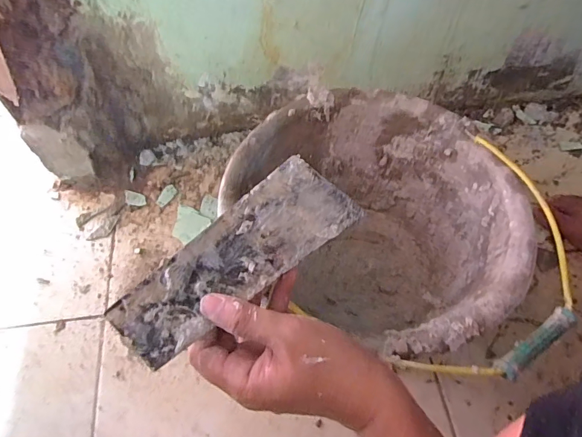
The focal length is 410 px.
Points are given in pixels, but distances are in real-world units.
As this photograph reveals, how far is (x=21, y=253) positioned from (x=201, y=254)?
431mm

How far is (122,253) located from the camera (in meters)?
0.582

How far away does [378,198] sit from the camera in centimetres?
55.4

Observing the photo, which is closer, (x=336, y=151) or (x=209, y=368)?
(x=209, y=368)

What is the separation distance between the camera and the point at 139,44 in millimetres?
540

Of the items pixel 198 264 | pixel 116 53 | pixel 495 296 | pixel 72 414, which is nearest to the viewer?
pixel 198 264

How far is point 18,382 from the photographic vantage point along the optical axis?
496 mm

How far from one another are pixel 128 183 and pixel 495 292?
534mm

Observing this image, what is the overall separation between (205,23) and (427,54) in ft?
1.065

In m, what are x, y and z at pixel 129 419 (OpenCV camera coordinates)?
(-0.191, 0.238, 0.483)

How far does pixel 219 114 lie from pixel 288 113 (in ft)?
0.777

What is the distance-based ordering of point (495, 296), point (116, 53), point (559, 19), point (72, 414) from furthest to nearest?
1. point (559, 19)
2. point (116, 53)
3. point (72, 414)
4. point (495, 296)

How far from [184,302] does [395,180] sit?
34.0 cm

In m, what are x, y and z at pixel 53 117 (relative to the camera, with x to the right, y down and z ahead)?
(-0.318, -0.135, 0.548)

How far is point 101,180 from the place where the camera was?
64.5 centimetres

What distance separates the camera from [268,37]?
543 millimetres

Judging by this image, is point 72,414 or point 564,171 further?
point 564,171

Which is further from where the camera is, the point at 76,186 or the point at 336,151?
the point at 76,186

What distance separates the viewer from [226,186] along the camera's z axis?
0.395m

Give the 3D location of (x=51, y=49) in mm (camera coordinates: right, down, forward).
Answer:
(-284, -201, 486)

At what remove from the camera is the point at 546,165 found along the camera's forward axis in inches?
25.79

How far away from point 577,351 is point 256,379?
0.466 metres

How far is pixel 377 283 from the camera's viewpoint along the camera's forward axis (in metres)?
0.540
